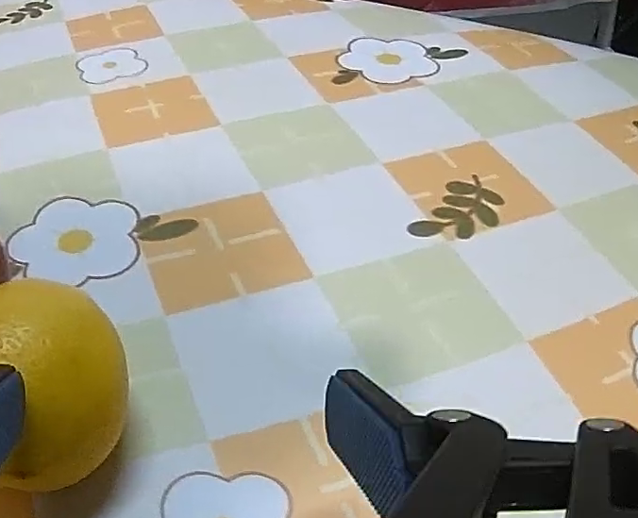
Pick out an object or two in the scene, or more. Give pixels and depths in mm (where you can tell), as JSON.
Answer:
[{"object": "yellow citrus", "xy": [35, 370]}, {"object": "checked flower cloth", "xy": [365, 200], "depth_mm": 286}]

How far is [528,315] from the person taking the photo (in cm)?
24.1

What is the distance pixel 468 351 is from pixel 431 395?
2.3cm

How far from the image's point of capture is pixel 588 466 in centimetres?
8.2

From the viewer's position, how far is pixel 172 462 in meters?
0.196

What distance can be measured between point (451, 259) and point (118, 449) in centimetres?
13.7

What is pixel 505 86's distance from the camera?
35.6cm

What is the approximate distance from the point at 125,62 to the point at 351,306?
0.214 meters

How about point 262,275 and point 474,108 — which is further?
point 474,108

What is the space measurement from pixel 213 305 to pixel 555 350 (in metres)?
0.119

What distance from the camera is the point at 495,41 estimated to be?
0.398 meters

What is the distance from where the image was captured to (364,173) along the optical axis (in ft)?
0.978

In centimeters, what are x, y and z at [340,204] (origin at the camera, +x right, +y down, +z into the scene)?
(0.9, -2.2, 28.4)

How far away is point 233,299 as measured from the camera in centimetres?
24.5

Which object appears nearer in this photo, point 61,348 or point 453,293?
point 61,348

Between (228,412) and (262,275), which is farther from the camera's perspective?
(262,275)

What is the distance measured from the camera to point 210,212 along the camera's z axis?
0.279m

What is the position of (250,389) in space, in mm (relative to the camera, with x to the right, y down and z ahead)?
(-21, 41, 217)
